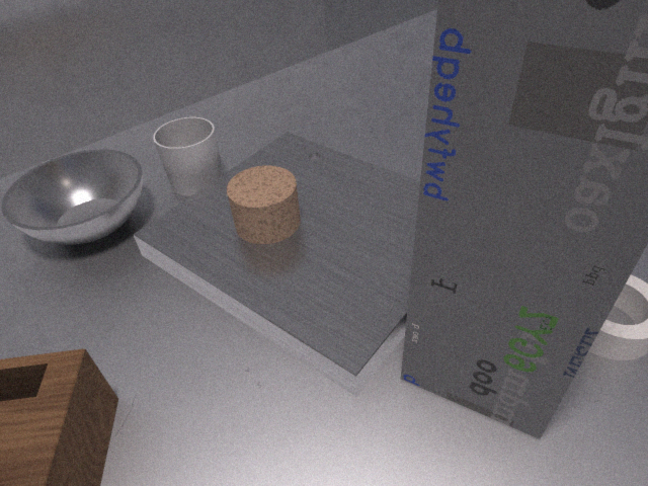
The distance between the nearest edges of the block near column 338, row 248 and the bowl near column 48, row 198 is 1.8 centimetres.
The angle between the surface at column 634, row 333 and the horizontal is 1 degree.
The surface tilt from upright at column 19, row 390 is 0 degrees.
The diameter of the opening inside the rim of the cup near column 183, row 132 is 4.3 centimetres.
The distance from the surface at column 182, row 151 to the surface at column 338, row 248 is 14.3 centimetres.
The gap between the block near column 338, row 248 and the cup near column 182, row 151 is 1.3 centimetres.
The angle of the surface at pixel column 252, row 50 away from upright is 0 degrees.
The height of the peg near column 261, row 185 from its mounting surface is 3.0 centimetres.
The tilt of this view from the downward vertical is 47 degrees.
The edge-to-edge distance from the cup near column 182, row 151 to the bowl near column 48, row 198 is 1.6 centimetres.
